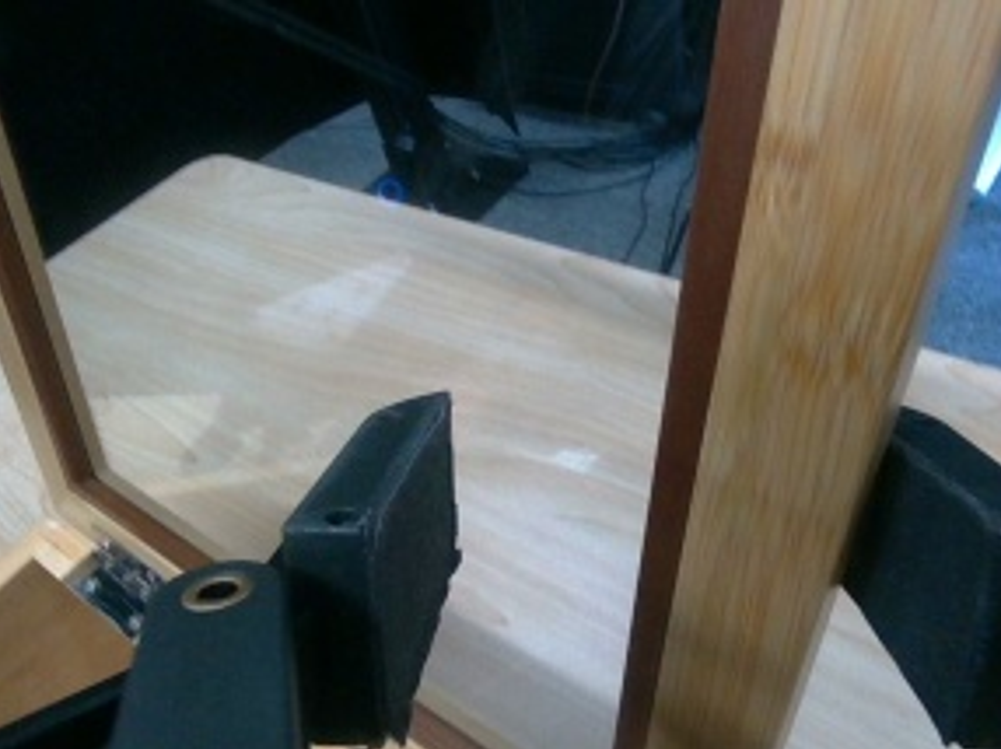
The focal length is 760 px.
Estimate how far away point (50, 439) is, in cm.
21.8
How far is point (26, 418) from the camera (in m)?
0.222
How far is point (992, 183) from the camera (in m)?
1.319
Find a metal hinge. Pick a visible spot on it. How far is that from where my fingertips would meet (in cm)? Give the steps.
Where the fingertips would meet: pixel (629, 463), depth ≈ 11.2 cm
Metal hinge: pixel (120, 582), depth ≈ 22.2 cm
Forward = object depth − fingertip depth = 22.2 − 11.2 = 11.0 cm
Right of the fingertips ≈ -14.1 cm
Down from the fingertips ≈ 4.2 cm
Straight-line distance = √(forward² + right² + down²) = √(11.0² + (-14.1)² + 4.2²) = 18.4 cm
